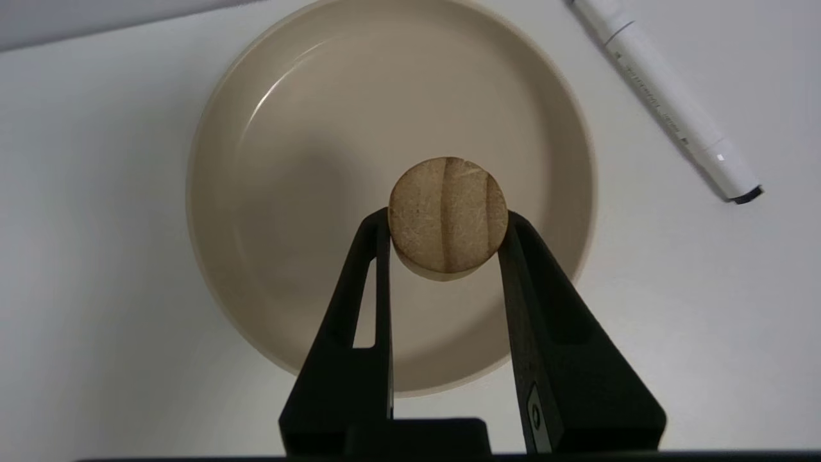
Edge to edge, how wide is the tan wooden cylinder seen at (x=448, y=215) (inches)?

1.2

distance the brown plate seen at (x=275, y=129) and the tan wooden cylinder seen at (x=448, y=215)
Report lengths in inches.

6.8

